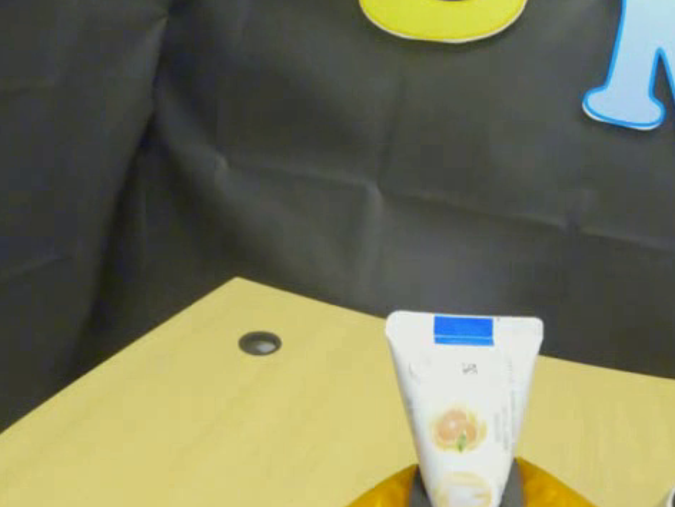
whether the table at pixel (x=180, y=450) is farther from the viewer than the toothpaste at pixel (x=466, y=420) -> Yes
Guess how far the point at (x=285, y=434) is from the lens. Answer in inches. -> 17.4 in
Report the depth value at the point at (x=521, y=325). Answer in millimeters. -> 104 mm
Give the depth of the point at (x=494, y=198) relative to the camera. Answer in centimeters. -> 73.6 cm
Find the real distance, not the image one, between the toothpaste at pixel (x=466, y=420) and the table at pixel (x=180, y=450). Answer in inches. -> 15.6 in
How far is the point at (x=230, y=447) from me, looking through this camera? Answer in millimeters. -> 415 mm
